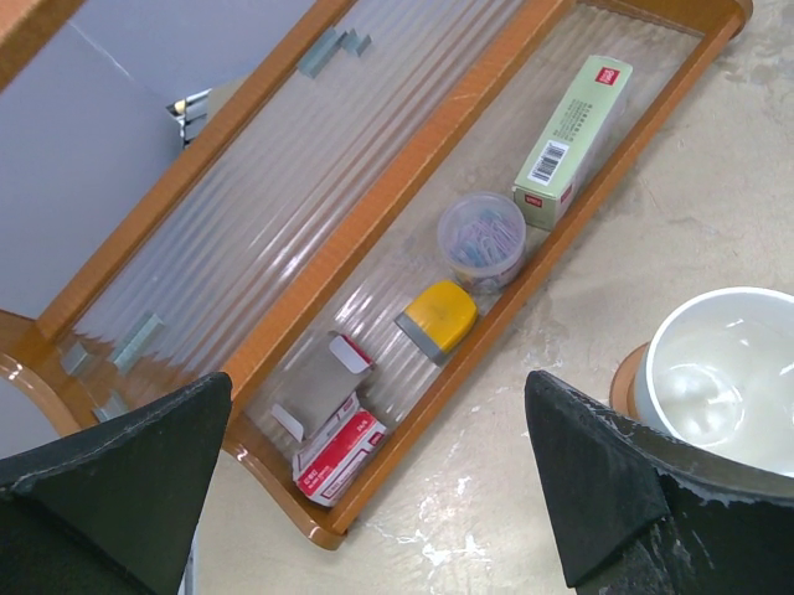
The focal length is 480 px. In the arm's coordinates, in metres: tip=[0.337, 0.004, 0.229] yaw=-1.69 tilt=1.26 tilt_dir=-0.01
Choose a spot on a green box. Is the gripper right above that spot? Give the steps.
Green box: at (547, 186)
Going straight down, the gripper lands at: (486, 451)
Gap right in the image ≈ 0.063 m
Gap up in the image ≈ 0.162 m
Image right, in the arm's axes = (cos(yaw), sin(yaw)) = (cos(-1.69), sin(-1.69)) = (-0.119, -0.993)
Image up, in the arm's axes = (-sin(yaw), cos(yaw)) = (0.993, -0.119)
Move = gap right * image right + gap up * image up = 0.063 * (-0.119, -0.993) + 0.162 * (0.993, -0.119) = (0.153, -0.082) m
Goal = tip + move = (0.337, 0.004) + (0.153, -0.082) = (0.490, -0.078) m
Distance to move = sqrt(0.153^2 + (-0.082)^2) = 0.174 m
Lined up (within 0.02 m)? 0.174 >= 0.02, so no
